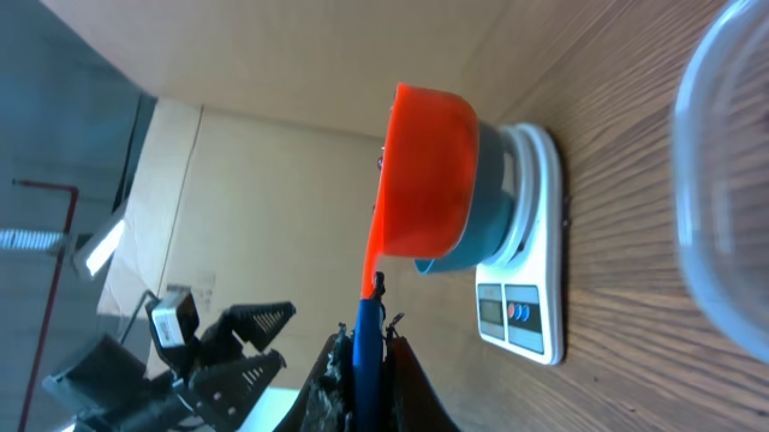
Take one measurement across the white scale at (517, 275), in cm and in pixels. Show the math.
Actual size ≈ 21.1 cm
Opposite edges: (519, 125), (519, 354)
Size in the image = 354 - 125 = 229 px
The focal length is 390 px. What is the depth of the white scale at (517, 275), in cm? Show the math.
Distance from the camera = focal length · actual size / size in the image = 390 · 21.1 / 229 = 35.9 cm
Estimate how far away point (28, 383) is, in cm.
291.8
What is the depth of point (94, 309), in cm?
297.1
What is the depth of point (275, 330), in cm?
47.3
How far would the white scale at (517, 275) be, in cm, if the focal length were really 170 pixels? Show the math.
Distance from the camera = focal length · actual size / size in the image = 170 · 21.1 / 229 = 15.7 cm
